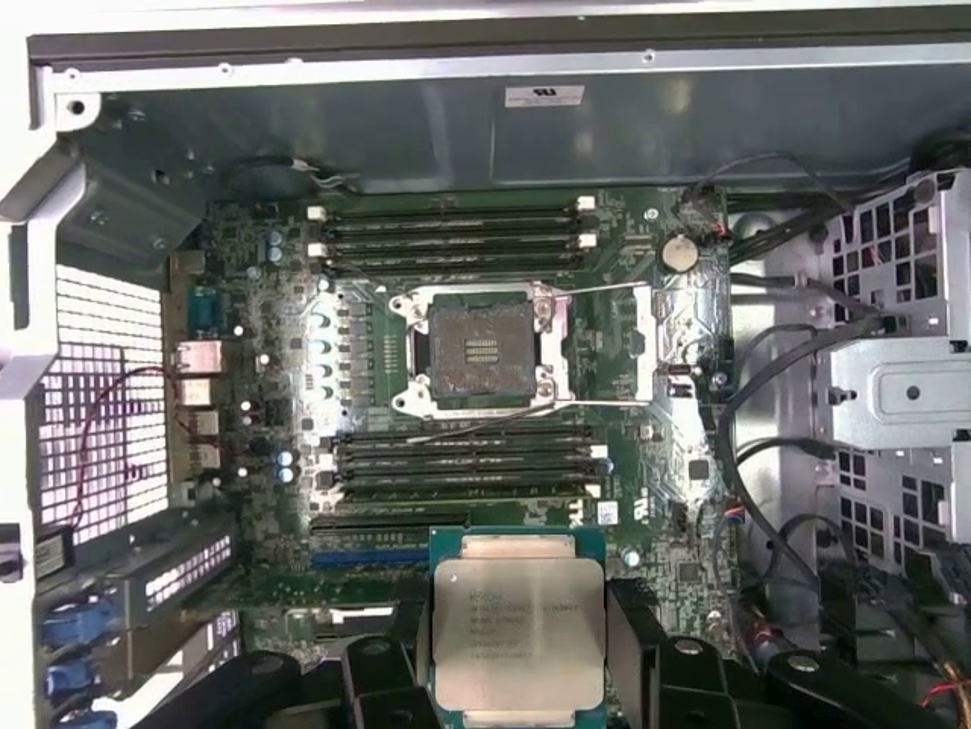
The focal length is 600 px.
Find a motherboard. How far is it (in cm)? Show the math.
Pixel: (410, 365)
Opposite edges: (186, 435), (697, 411)
Size in the image = sqrt((697 - 186)^2 + (435 - 411)^2) = 512 px
Actual size: about 28.6 cm
Depth = focal length * actual size / size in the image = 600 * 28.6 / 512 = 33.5 cm
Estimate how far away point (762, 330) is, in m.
0.36
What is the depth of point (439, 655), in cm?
14.5
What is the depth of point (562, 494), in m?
0.34
